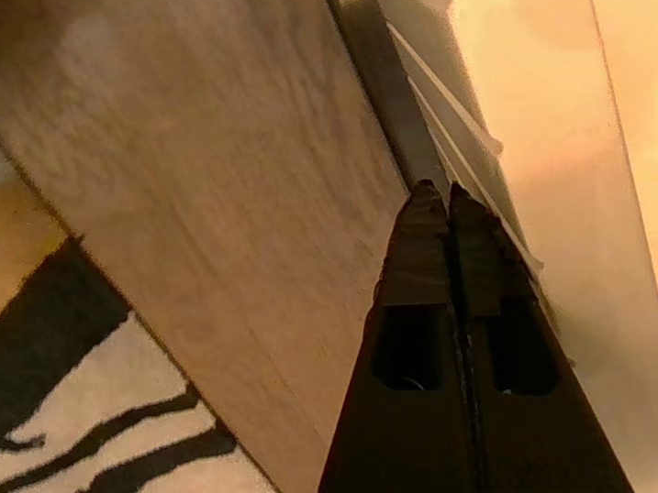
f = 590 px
Input: Estimate depth: the spot at pixel x=152, y=132.
Output: about 49.3 centimetres
Input: What's the range from the camera to the spot at pixel x=127, y=356?
Output: about 58.4 centimetres
Input: Where along the depth axis is the spot at pixel x=212, y=459, counting from the camera?
Output: about 64.0 centimetres
Input: the spot at pixel x=54, y=25 vs the spot at pixel x=183, y=412, which is further away
Output: the spot at pixel x=183, y=412
